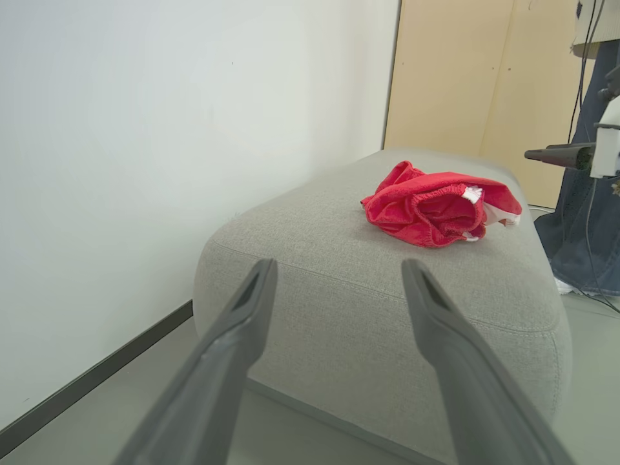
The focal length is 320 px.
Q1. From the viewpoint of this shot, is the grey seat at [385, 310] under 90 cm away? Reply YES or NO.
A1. YES.

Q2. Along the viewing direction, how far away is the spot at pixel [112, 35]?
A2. 52.2 cm.

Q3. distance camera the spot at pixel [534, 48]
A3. 136.9 cm.

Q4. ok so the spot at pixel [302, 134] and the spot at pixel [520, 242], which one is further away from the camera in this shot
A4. The spot at pixel [302, 134].

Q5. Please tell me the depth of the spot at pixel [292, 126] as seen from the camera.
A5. 103.2 cm.

